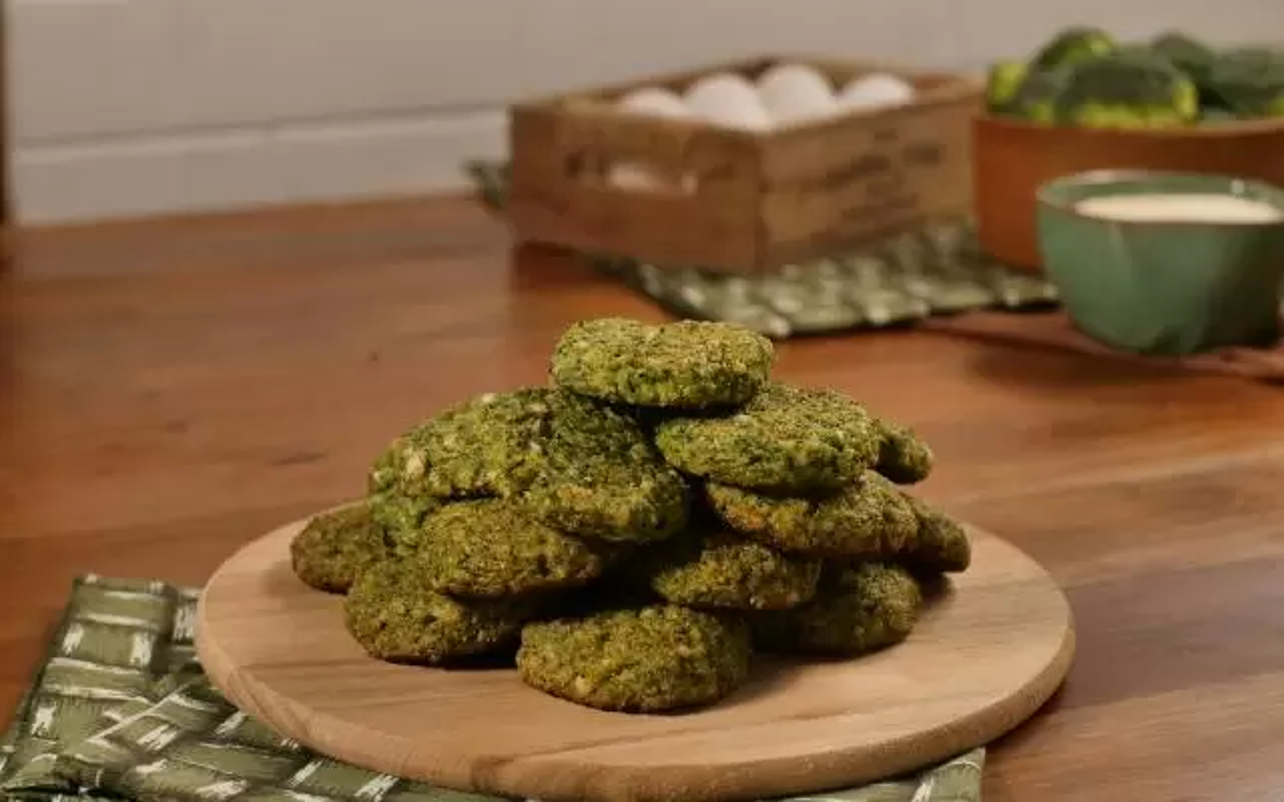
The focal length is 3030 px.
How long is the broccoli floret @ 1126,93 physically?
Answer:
About 0.07 m.
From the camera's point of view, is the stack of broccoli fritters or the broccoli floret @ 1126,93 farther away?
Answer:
The broccoli floret.
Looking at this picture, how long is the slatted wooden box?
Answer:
About 0.26 m.
